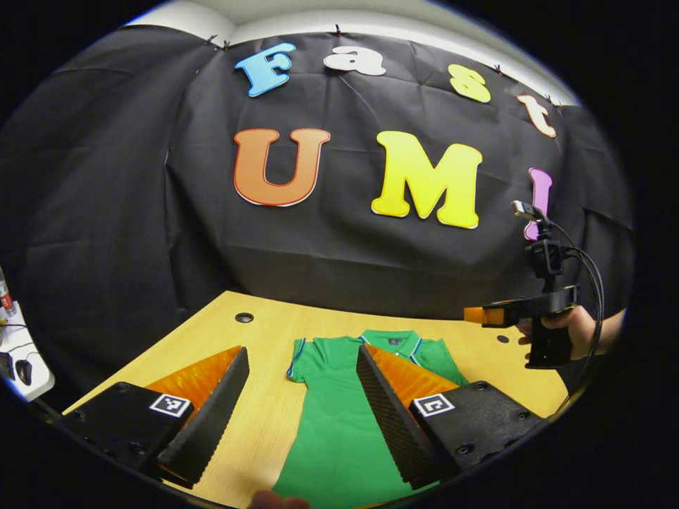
is the camera less than 7 inches away from the spot at <363, 393> Answer: No.
is the camera less than 47 inches away from the spot at <459, 278> Answer: Yes.
is the camera less than 39 inches away from the spot at <252, 200> Answer: Yes.
is the camera less than 1 inch away from the spot at <390, 399> Answer: No.
is the camera less than 9 inches away from the spot at <321, 352> Answer: No.
is the camera less than 11 inches away from the spot at <211, 332> Answer: No.
The spot at <388, 174>: less than 11 inches from camera? Answer: No.
Estimate, in the real 3D scene, the distance from the spot at <388, 174> to the spot at <321, 352>. Answer: Approx. 21.7 inches.
